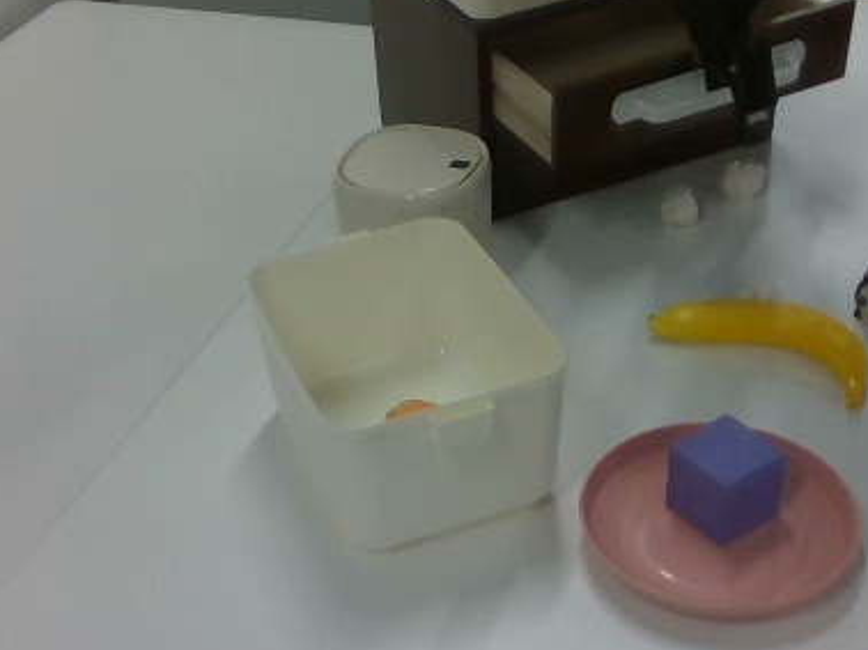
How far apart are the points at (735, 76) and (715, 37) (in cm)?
3.6
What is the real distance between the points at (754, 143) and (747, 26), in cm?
10.1
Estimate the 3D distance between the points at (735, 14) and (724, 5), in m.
0.013
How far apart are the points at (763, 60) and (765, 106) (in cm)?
4.0
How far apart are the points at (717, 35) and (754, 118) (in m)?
0.074
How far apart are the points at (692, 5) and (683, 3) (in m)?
0.011
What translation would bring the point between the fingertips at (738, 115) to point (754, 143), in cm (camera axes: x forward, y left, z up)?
-4.6, -0.3, -3.1
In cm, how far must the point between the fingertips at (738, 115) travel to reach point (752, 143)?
5.6
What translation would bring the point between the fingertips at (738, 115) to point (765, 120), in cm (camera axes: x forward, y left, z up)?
-6.0, -0.9, -1.4
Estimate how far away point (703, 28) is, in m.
1.171
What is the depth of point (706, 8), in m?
1.118
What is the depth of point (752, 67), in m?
1.113
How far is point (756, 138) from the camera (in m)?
1.170
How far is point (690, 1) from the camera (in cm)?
112.4
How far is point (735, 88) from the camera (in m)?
1.149
